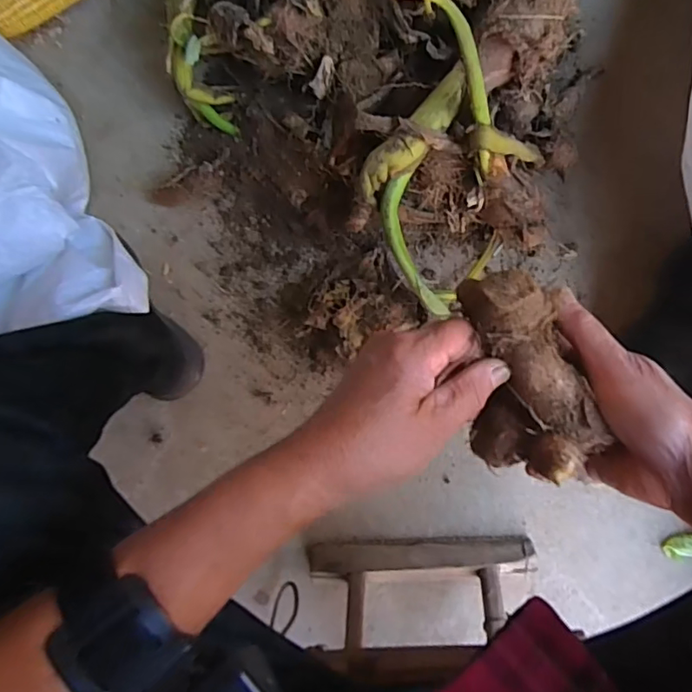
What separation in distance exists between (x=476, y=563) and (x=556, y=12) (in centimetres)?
60.1

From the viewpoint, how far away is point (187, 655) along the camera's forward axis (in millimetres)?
238

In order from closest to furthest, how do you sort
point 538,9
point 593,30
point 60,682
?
point 60,682 < point 538,9 < point 593,30

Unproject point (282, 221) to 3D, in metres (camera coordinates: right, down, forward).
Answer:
(-0.073, -0.153, 0.648)

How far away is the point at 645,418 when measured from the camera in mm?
249

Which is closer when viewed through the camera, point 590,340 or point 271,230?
point 590,340

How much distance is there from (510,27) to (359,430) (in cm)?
44.3

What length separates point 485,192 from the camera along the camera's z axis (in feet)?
1.814

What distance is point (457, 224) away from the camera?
60.6cm

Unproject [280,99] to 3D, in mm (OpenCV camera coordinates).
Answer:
(-71, -282, 597)

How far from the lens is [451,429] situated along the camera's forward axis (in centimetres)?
25.5

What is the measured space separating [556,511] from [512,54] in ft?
1.707

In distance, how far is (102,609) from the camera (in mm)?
221

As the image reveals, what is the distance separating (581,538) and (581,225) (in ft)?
1.262

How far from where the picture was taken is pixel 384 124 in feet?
1.632

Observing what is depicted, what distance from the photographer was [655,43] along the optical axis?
557 mm

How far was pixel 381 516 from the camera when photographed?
25.82 inches

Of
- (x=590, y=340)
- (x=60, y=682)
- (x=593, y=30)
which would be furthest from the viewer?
(x=593, y=30)

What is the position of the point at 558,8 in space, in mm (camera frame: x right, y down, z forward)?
(212, -336, 481)

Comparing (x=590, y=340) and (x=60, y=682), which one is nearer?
(x=60, y=682)

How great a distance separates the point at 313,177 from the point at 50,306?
29.5cm

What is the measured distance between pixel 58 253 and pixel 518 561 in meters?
0.592

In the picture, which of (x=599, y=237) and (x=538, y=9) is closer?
(x=538, y=9)
